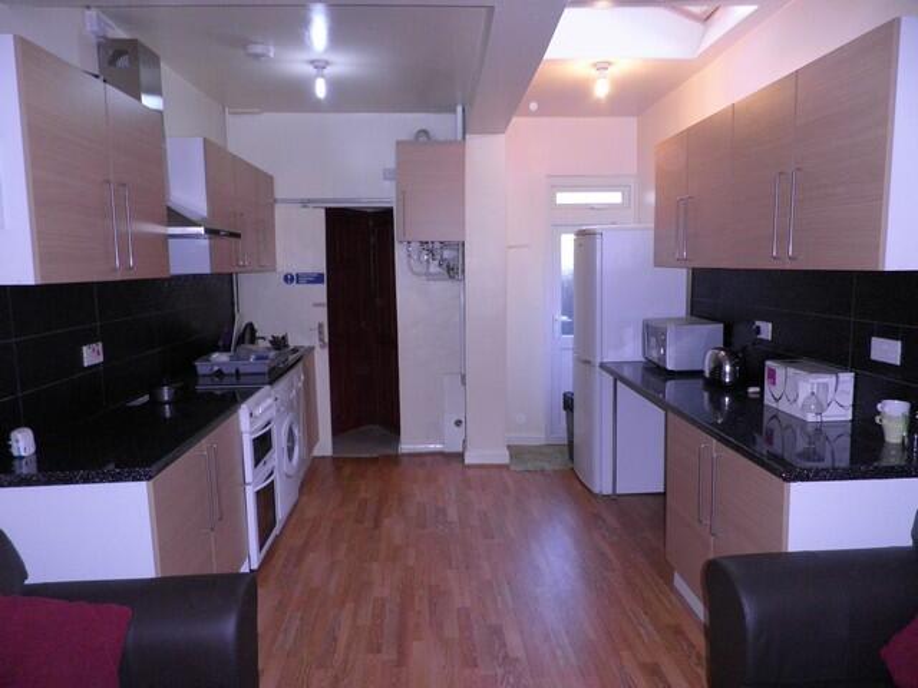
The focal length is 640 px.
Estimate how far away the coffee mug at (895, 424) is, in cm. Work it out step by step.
Edges: (893, 399), (893, 444)
True size ≈ 16.2 cm
Apparent size = 444 - 399 = 45 px
Distance = focal length * true size / apparent size = 640 * 16.2 / 45 = 230.4 cm
